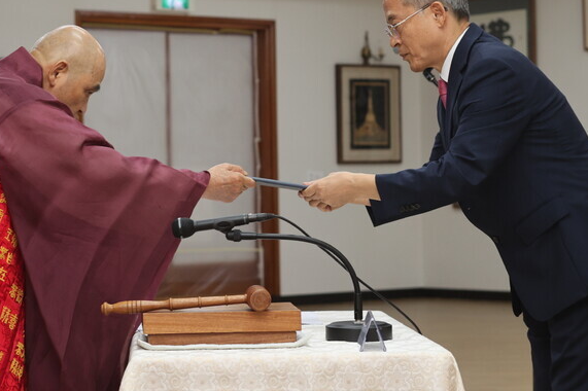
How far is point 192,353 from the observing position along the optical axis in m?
2.02

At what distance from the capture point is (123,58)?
329 inches

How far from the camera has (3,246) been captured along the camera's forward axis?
245cm

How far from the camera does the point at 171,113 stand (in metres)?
8.58

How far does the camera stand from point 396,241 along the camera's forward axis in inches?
375

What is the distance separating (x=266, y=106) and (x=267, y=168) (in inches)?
20.6

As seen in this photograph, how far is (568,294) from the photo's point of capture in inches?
89.7

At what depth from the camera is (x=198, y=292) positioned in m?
8.71

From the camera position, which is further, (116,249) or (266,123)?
(266,123)

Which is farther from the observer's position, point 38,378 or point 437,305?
point 437,305

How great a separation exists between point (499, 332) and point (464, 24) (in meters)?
5.20

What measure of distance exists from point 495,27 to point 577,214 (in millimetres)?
7056

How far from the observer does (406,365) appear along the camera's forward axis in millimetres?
2021

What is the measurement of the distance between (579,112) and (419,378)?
23.1 feet

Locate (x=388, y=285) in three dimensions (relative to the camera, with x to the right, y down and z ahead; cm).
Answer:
(83, 79, 946)

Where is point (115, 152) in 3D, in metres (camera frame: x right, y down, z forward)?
(-0.40, -0.10, 2.37)

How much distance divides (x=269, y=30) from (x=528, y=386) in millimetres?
4356

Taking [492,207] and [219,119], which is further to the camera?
[219,119]

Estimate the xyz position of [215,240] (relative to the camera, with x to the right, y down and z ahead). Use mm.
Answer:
(-647, 370, 8724)

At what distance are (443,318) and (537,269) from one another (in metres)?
5.94

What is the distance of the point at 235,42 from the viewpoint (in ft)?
29.3
